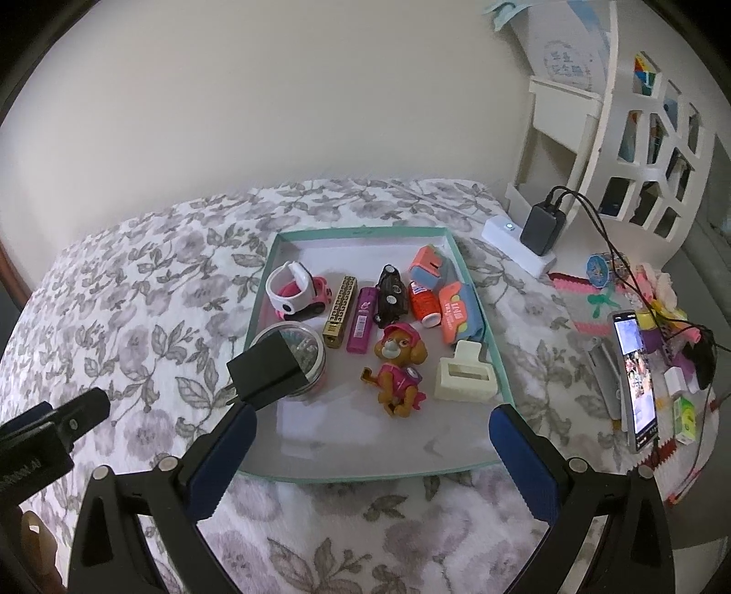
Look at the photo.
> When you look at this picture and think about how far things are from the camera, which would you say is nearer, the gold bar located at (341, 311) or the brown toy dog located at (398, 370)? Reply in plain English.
Checking the gold bar located at (341, 311) against the brown toy dog located at (398, 370), the one with less depth is the brown toy dog.
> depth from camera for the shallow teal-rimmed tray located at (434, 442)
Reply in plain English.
The camera sees the shallow teal-rimmed tray located at (434, 442) at a depth of 21.7 cm.
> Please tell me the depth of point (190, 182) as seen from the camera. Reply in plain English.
The camera sees point (190, 182) at a depth of 48.5 cm.
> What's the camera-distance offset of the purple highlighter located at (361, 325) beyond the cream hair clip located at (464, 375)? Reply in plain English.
Measured from the camera, the purple highlighter located at (361, 325) sits behind the cream hair clip located at (464, 375) by 3.8 cm.
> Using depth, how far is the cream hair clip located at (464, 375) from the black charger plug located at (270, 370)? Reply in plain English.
The vector from the cream hair clip located at (464, 375) to the black charger plug located at (270, 370) has a length of 16.3 cm.
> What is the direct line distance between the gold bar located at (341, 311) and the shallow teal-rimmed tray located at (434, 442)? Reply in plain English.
The segment joining the gold bar located at (341, 311) and the shallow teal-rimmed tray located at (434, 442) has a length of 15.1 cm.
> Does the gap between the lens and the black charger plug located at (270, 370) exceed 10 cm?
Yes.
